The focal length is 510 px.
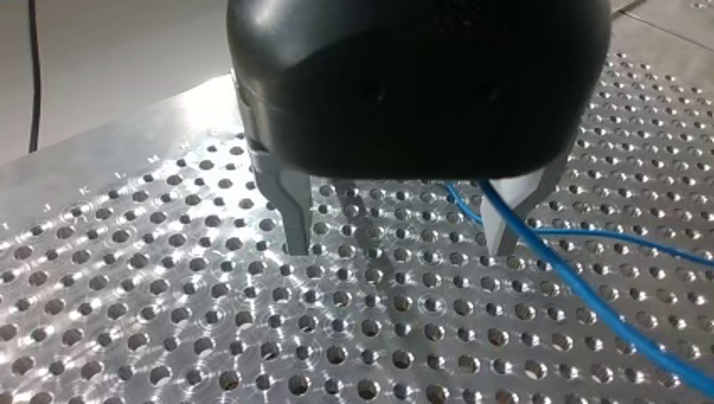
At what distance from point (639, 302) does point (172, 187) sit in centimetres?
24.7

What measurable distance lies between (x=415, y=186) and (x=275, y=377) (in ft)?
0.439

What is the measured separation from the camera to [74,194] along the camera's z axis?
0.278m

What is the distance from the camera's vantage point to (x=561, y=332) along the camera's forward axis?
233 millimetres

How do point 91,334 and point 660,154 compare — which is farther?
point 660,154

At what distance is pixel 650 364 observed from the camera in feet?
0.732

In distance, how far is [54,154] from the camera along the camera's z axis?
11.76 inches

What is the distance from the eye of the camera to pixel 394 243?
0.865ft

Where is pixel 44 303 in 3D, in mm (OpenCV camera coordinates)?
(-144, 39, 232)

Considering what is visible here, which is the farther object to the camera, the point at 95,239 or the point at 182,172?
the point at 182,172

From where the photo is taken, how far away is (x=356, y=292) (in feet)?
0.797

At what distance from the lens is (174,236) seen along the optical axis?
0.857 ft

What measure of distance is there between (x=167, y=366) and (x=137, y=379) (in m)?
0.012

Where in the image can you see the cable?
[588,295]

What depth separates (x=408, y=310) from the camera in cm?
23.8

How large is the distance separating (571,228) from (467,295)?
0.077 metres

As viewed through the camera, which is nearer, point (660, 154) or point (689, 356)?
point (689, 356)

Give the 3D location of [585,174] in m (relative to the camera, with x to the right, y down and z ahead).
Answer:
(0.132, -0.026, 0.304)
